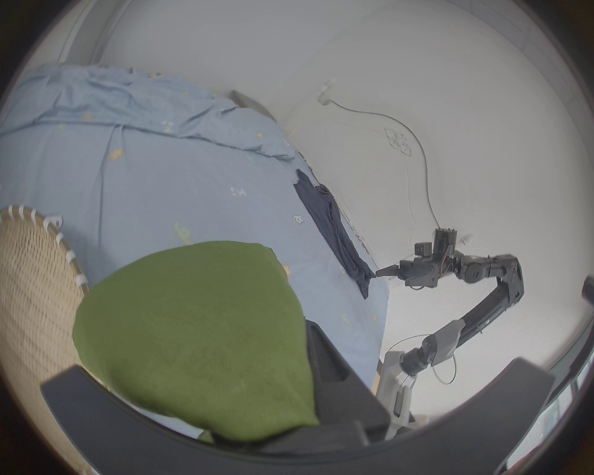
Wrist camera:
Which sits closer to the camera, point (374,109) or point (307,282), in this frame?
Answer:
Point (307,282)
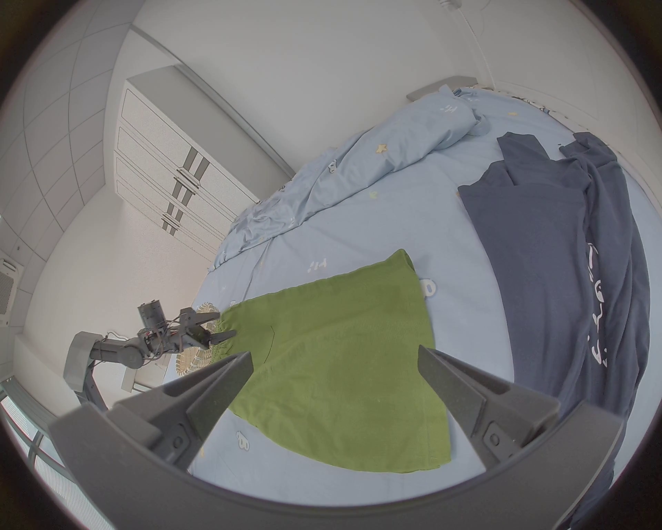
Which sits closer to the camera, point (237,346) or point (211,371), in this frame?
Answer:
Point (211,371)
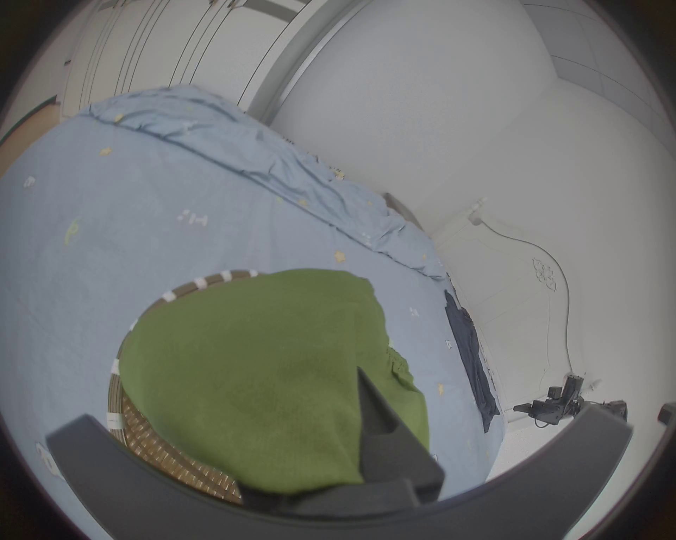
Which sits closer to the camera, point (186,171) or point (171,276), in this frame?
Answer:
Point (171,276)
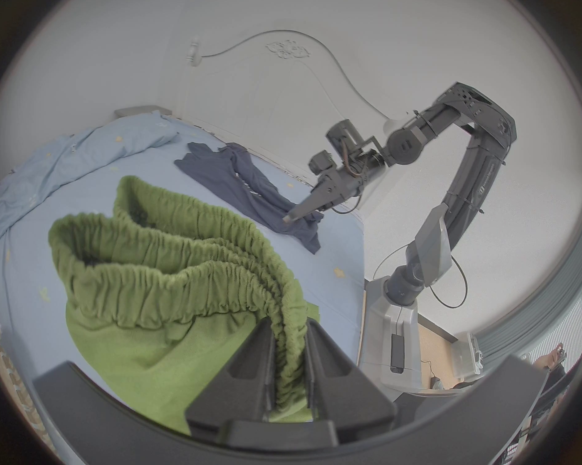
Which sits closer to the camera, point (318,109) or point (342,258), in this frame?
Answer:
Point (342,258)
